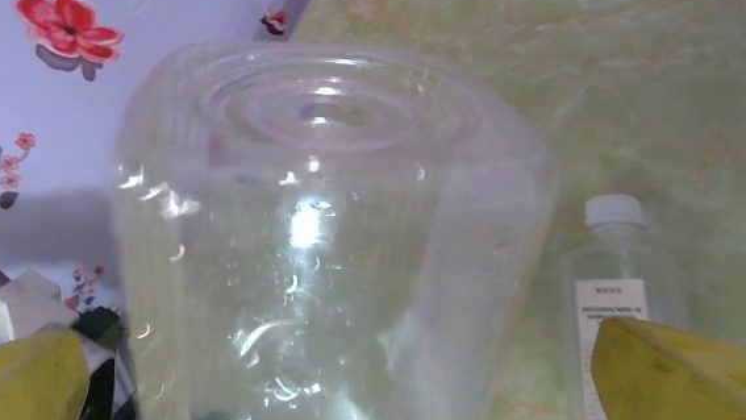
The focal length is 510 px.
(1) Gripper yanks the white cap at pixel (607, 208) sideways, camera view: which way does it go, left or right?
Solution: left
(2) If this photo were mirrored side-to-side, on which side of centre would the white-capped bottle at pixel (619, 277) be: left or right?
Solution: left
